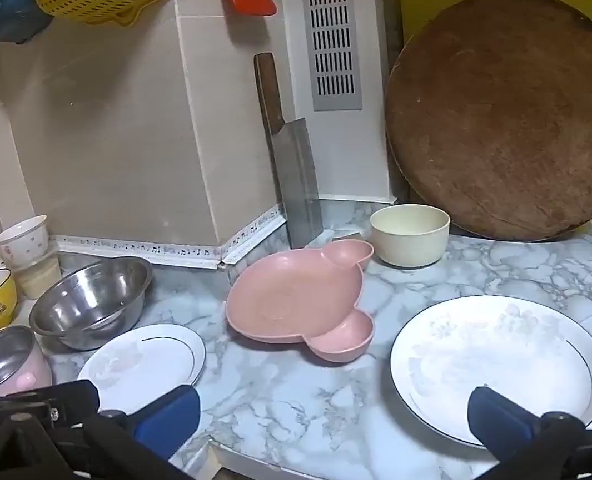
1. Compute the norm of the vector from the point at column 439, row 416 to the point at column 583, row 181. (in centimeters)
41.9
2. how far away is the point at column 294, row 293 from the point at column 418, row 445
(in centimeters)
26.3
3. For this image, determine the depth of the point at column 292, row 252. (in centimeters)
55.3
